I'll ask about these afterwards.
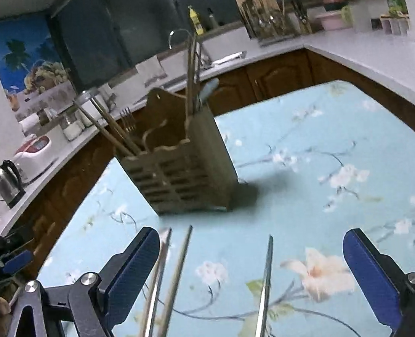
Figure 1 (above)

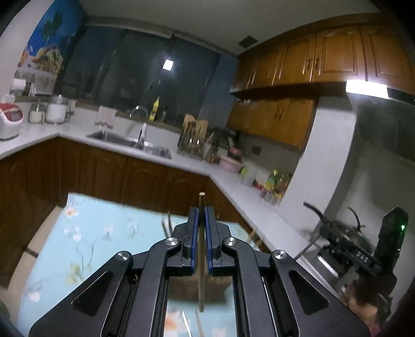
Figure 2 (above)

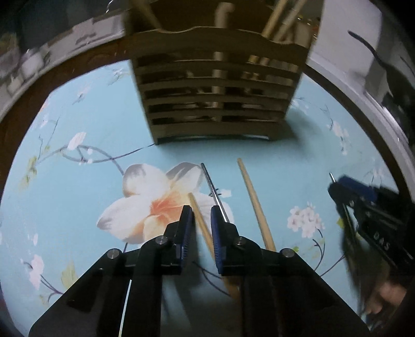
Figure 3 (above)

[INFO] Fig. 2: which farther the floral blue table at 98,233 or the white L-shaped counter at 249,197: the white L-shaped counter
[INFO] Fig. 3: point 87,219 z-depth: 4.6 inches
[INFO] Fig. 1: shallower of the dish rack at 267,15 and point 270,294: point 270,294
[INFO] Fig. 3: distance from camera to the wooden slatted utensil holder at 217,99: 5.0 inches
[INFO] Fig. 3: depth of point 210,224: 4.6 inches
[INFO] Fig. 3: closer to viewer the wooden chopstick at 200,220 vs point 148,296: point 148,296
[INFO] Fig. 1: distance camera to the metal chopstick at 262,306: 7.4 inches
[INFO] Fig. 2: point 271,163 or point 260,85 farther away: point 271,163
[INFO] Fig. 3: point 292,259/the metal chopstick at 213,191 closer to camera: point 292,259
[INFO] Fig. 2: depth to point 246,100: 64.6 inches
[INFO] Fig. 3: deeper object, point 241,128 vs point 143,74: point 241,128
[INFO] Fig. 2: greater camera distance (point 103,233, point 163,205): point 163,205
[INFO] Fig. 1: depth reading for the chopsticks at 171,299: 9.4 inches
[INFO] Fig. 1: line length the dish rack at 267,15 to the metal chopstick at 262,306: 64.7 inches
